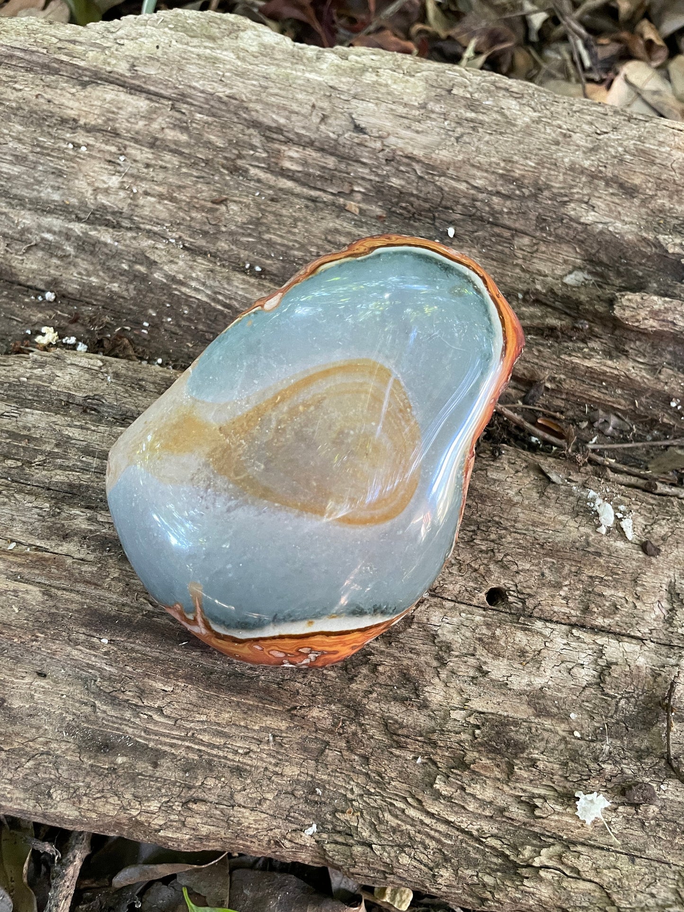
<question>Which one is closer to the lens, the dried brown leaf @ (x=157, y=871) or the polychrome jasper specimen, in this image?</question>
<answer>polychrome jasper specimen</answer>
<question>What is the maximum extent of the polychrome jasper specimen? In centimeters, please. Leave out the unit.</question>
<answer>10.7</answer>
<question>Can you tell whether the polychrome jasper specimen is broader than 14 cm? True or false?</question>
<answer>false</answer>
